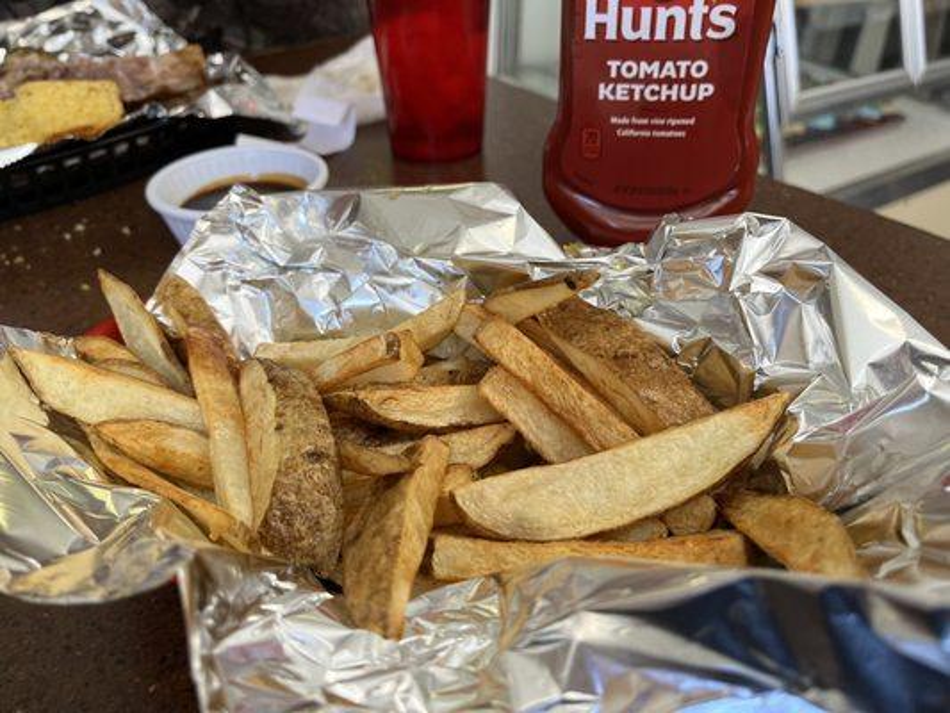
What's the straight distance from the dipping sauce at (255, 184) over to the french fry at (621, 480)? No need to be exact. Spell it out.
ten inches

